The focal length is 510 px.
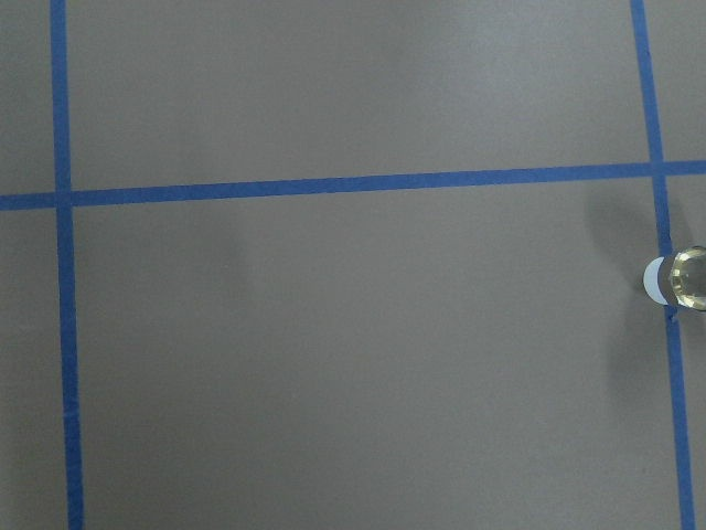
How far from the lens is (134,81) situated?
0.34 m

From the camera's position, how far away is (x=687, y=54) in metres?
0.36

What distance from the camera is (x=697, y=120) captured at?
1.191 feet

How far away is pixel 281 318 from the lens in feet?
1.11

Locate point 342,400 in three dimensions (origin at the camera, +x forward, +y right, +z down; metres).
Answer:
(0.340, -0.007, 0.088)

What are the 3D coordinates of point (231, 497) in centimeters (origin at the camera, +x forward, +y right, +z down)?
(33.3, -7.9, 15.0)

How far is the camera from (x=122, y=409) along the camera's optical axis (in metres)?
0.33

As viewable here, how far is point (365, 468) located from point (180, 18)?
0.33 metres

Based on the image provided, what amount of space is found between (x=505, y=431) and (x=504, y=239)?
0.13m

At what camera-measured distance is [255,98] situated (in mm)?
344

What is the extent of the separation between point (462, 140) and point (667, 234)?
0.16m

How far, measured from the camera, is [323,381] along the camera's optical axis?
1.114ft

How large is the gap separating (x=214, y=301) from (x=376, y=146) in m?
0.15

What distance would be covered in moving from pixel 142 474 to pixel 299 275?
6.41 inches

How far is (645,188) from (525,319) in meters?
0.13

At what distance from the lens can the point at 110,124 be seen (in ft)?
1.10

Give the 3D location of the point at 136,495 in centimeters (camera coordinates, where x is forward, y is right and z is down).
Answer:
(32.9, -14.0, 14.7)

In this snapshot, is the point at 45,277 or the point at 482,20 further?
the point at 482,20

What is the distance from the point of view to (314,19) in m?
0.35

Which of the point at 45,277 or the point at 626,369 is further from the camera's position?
the point at 626,369
